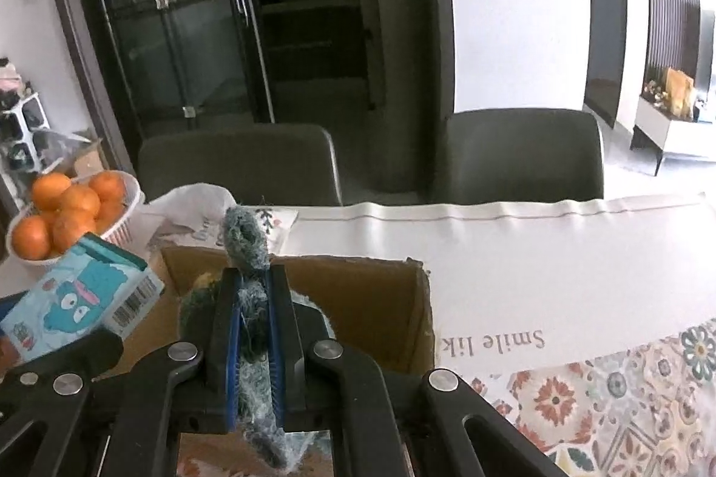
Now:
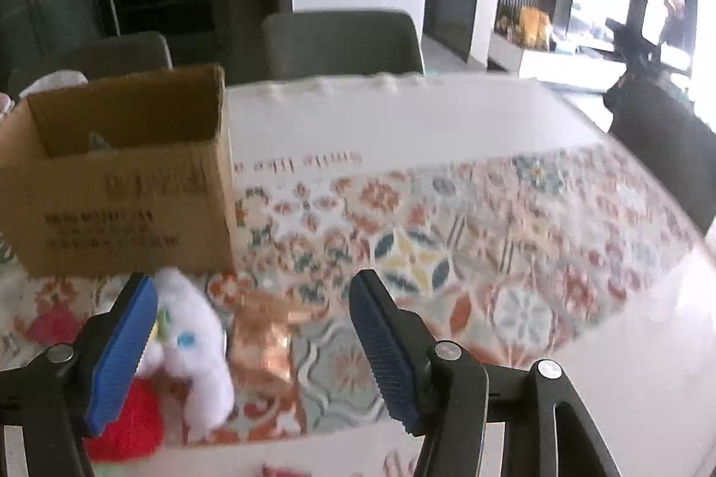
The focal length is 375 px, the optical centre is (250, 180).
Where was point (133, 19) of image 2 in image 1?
[281, 59]
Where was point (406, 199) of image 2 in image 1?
[579, 405]
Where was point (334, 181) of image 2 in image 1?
[513, 375]
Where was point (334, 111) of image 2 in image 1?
[520, 259]
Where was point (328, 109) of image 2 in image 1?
[514, 255]
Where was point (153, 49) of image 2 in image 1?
[316, 147]
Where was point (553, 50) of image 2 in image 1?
[696, 118]
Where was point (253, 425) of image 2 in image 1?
out of view
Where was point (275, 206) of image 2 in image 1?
hidden
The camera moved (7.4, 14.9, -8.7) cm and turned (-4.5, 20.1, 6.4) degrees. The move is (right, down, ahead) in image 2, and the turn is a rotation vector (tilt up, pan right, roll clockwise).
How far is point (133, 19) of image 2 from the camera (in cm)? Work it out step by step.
Same point in image 1: (281, 59)
Lens distortion: too large to triangulate
Depth ≈ 154.0 cm
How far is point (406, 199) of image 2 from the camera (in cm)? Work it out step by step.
Same point in image 1: (579, 405)
Lens distortion: too large to triangulate
Depth ≈ 41.8 cm
